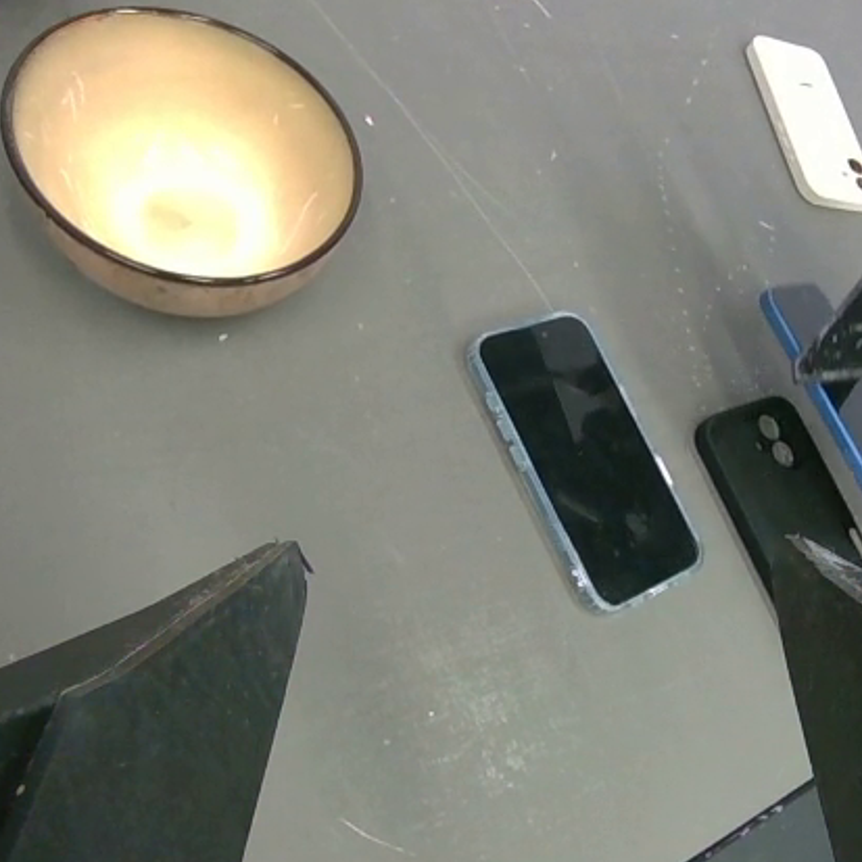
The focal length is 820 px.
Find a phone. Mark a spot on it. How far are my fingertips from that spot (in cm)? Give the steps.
Where the fingertips would meet: at (535, 561), depth ~ 14.9 cm
Phone: at (587, 464), depth ~ 40.2 cm
Forward = object depth - fingertip depth = 40.2 - 14.9 = 25.3 cm
Right of the fingertips ~ 2.7 cm
Down from the fingertips ~ -1.5 cm
Total distance = sqrt(forward**2 + right**2 + down**2) = sqrt(25.3**2 + 2.7**2 + (-1.5)**2) = 25.5 cm
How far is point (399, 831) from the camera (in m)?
0.311
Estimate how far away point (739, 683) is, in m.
0.404
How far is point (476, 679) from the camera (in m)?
0.347
